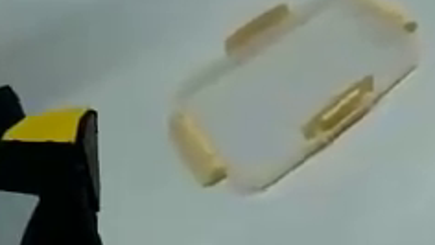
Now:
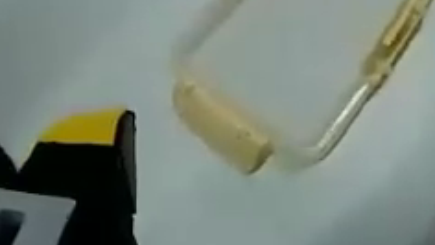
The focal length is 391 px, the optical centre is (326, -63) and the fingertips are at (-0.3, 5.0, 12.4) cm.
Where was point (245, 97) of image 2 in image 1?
[218, 133]
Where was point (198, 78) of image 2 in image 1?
[189, 111]
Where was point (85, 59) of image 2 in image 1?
[109, 77]
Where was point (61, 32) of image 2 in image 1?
[96, 52]
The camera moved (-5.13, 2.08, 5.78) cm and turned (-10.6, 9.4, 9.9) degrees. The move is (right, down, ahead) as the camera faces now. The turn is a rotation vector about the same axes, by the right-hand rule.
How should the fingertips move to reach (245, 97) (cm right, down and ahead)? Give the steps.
Match in image 1: (218, 133)
Lens distortion: significant, but it mostly cancels in the depth
With the camera's turn undone = (218, 133) rotated by (10.6, -9.4, -9.9) degrees = (186, 77)
Shift in x = 186 - 245 = -59 px
Pixels from centre = 186 - 326 = -140 px
Depth = (focal length × move right - pixels from centre × move ahead) / shift = (391 × (-5.13) - (-140) × 5.78) / (-59) = (-2005.83 - (-809.2)) / (-59) = -1196.63 / (-59) = 20.3 cm
Right of the camera ≈ -4.6 cm
Down from the camera ≈ 9.0 cm
Offset = (right, down, depth) - fingertips = (-4.6, 9.0, 20.3) - (-0.3, 5.0, 12.4) = (-4.3, 4.0, 7.9) cm
Would closing now pinch that exact spot? no
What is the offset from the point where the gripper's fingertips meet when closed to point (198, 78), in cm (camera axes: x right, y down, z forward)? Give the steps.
Match in image 1: (189, 111)
Lens distortion: too large to triangulate
Estimated depth ≈ 20.7 cm
Right of the camera ≈ -7.4 cm
Down from the camera ≈ 8.1 cm
Offset = (right, down, depth) - fingertips = (-7.4, 8.1, 20.7) - (-0.3, 5.0, 12.4) = (-7.1, 3.1, 8.3) cm
Would closing now pinch that exact spot? no
